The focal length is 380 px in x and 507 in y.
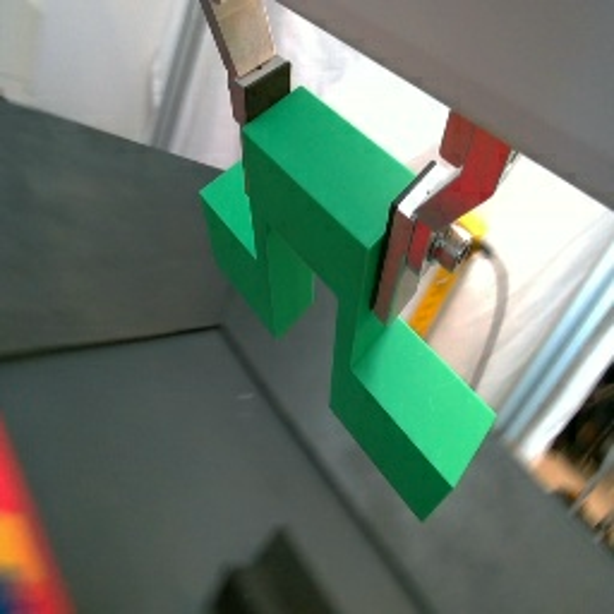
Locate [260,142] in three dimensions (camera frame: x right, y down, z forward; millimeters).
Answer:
(-14, -44, 133)

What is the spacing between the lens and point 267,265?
17.2 cm

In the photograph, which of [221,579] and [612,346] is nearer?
[221,579]

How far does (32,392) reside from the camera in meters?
0.382

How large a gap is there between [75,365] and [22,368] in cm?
5.1

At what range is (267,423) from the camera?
0.544m

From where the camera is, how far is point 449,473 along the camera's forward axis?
0.446 feet

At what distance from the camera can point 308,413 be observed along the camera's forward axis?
56.7 cm

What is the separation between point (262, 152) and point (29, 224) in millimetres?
392

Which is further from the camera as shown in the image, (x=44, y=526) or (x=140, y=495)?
(x=140, y=495)

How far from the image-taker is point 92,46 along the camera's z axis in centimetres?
85.3

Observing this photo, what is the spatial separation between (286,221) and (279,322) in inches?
2.71

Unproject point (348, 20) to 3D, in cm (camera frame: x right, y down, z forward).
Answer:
(1.0, -4.5, 7.7)

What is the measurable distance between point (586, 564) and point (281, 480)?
388mm

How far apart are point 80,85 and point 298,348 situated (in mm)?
724

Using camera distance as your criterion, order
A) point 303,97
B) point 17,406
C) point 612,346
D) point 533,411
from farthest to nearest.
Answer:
point 533,411, point 612,346, point 17,406, point 303,97

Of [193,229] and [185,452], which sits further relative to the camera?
[193,229]

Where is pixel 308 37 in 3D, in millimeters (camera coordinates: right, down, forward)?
(17, -403, 735)

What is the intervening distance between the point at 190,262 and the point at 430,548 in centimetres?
45.7

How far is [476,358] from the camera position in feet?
2.062

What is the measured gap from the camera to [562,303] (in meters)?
0.553

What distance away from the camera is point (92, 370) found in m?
0.442

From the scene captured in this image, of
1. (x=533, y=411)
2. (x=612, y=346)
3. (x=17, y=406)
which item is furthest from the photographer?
(x=533, y=411)
